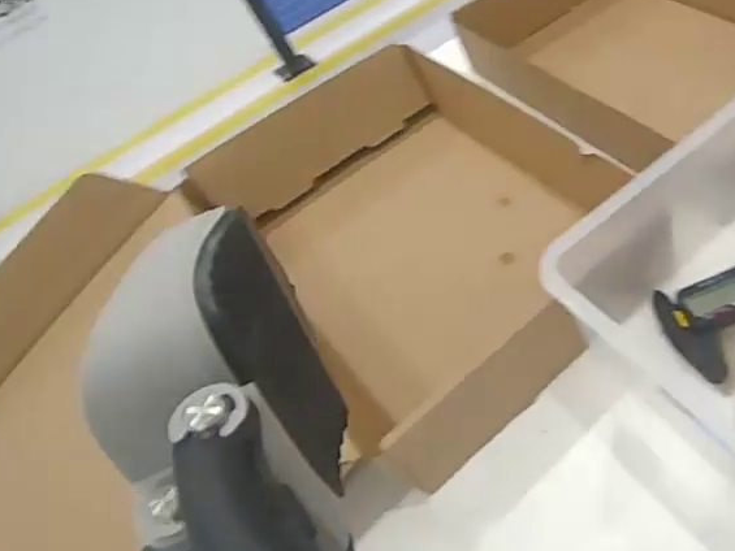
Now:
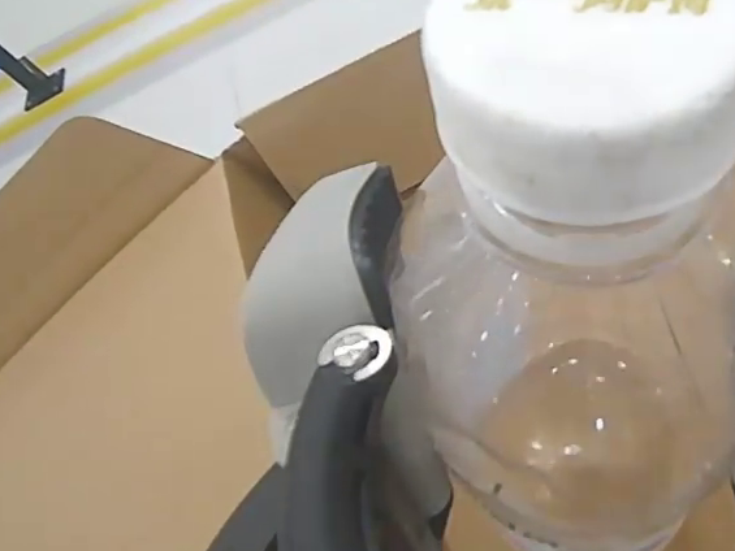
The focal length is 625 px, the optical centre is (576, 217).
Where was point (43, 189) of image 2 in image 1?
[60, 225]
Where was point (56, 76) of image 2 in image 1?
out of view
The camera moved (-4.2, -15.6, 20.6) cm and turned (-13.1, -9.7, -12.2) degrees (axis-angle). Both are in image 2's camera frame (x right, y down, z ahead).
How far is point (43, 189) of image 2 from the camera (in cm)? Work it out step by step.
Match in image 1: (60, 225)
Lens distortion: too large to triangulate
Estimated depth ≈ 26.4 cm
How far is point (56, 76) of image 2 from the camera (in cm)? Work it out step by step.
Match in image 1: out of view, so can't triangulate
Estimated depth ≈ 196.1 cm
